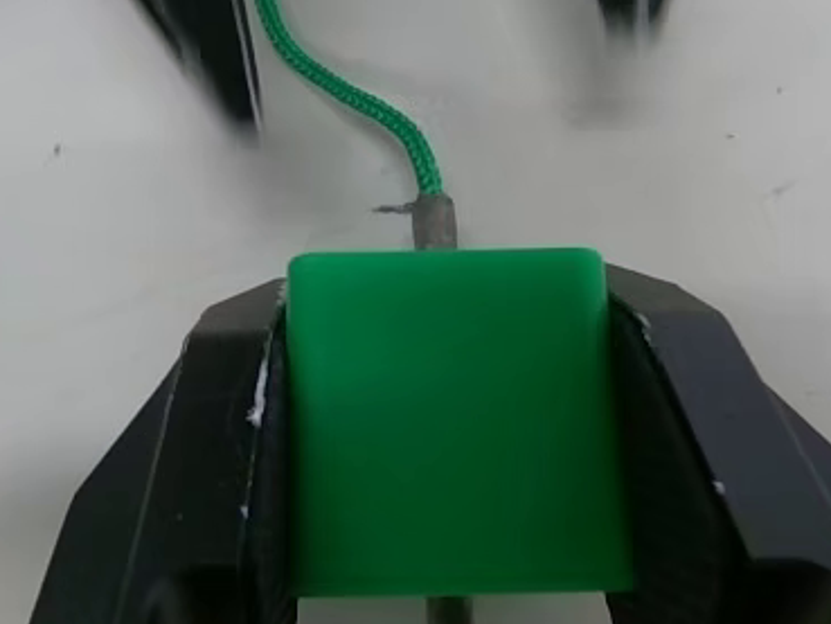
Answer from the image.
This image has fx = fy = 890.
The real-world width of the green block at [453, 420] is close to 2.8 centimeters.
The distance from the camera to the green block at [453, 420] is 7.6 centimeters.
